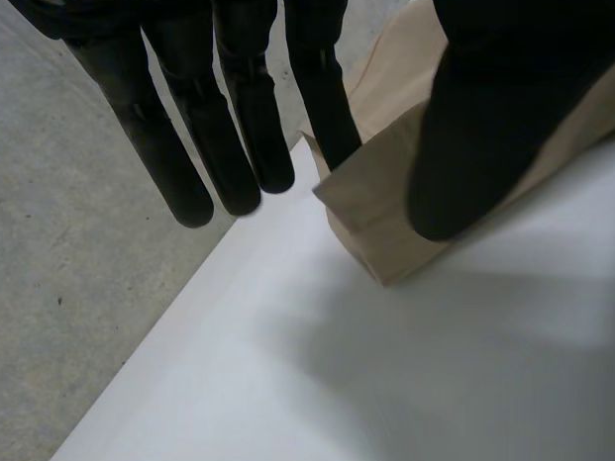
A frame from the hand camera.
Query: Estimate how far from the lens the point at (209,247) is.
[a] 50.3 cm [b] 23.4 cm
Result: a
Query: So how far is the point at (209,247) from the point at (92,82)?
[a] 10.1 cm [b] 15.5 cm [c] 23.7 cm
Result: c
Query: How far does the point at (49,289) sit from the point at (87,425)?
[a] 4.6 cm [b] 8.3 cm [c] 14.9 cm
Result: c
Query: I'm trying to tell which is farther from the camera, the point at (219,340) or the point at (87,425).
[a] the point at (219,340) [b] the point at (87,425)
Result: b
